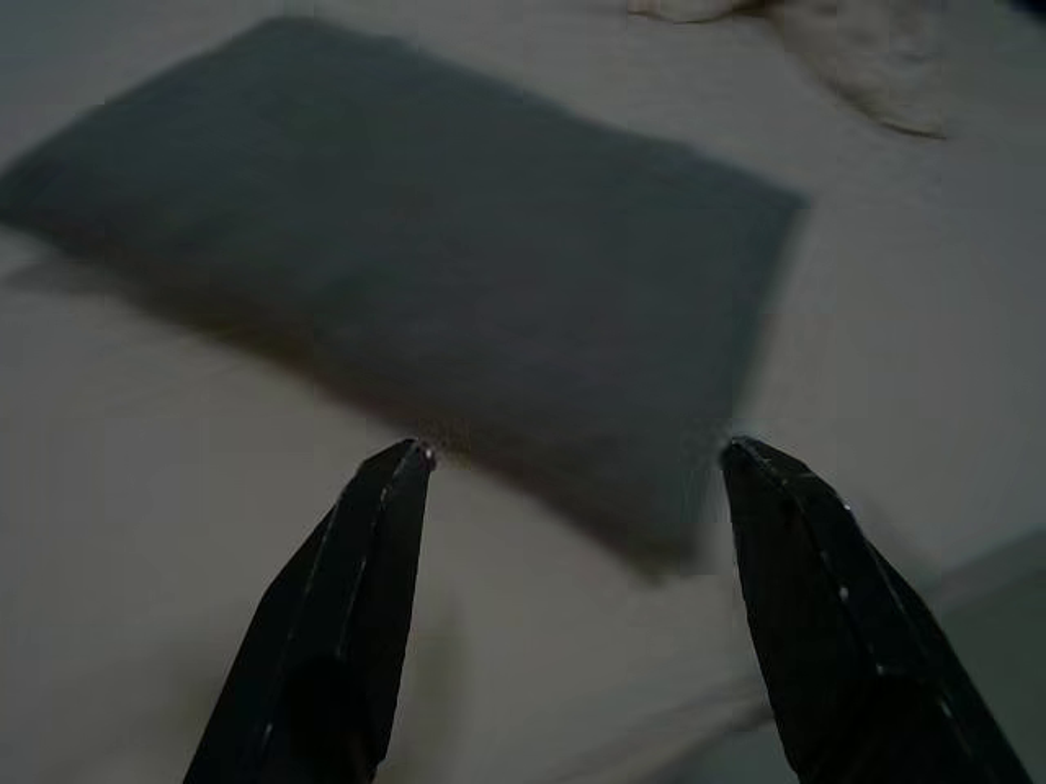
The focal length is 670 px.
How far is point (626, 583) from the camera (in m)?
0.342
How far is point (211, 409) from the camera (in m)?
0.376
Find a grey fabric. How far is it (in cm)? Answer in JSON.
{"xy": [535, 281], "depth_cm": 30.9}
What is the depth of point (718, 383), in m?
0.314
